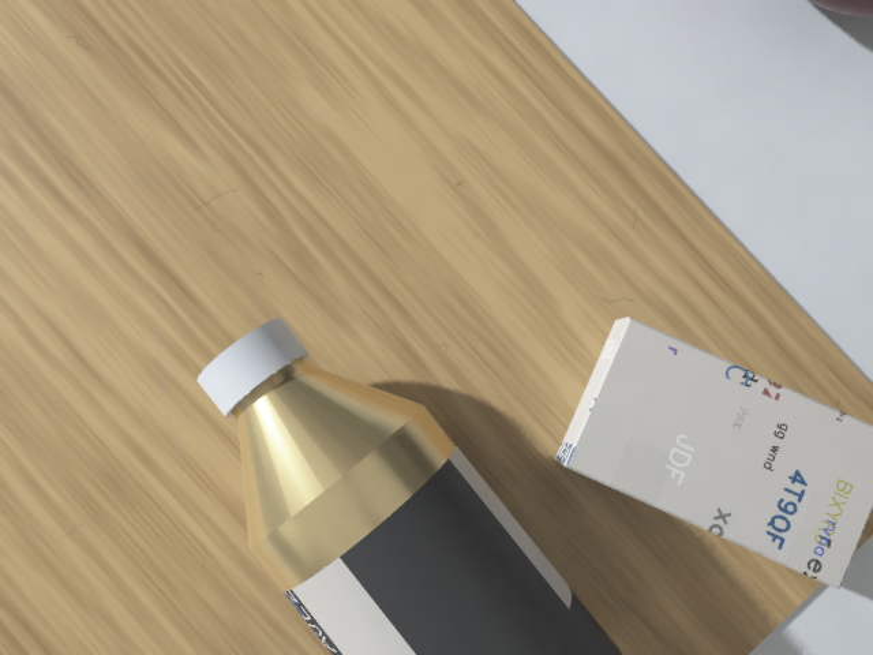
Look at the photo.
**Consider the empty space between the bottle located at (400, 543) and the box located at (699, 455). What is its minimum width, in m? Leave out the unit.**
0.023

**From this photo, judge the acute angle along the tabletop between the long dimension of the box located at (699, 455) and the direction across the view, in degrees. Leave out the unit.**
24

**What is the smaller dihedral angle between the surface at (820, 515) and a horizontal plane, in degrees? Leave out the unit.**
0

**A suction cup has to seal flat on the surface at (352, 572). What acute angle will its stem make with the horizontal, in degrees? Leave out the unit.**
77

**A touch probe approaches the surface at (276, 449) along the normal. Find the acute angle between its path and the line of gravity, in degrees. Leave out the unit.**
34

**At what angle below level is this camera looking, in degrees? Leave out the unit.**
87

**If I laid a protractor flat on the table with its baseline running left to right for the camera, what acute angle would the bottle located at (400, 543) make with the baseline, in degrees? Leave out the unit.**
51

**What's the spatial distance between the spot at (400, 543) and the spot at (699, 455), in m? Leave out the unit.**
0.102

